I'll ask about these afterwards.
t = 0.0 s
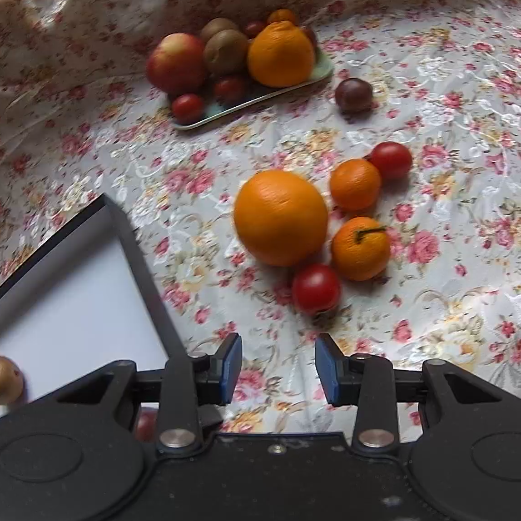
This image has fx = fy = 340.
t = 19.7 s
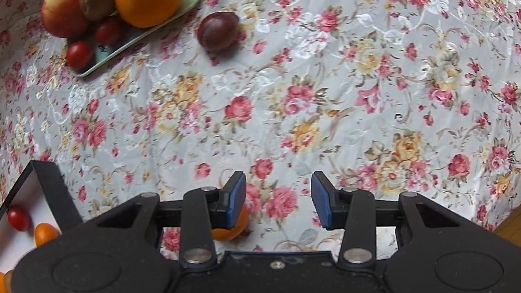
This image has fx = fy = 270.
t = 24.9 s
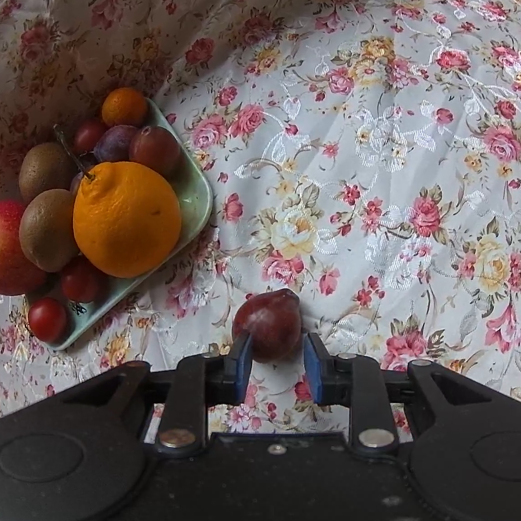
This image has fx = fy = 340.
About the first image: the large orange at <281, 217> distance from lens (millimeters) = 209
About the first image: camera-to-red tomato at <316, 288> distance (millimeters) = 221
